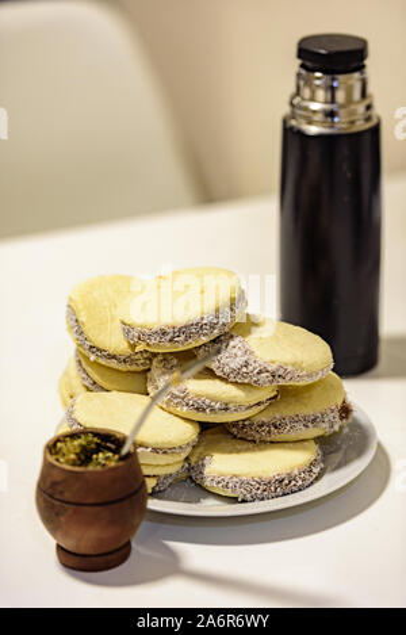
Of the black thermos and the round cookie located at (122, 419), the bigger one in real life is the black thermos.
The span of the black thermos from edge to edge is 7.1 centimetres.
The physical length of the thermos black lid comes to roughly 4.8 centimetres.
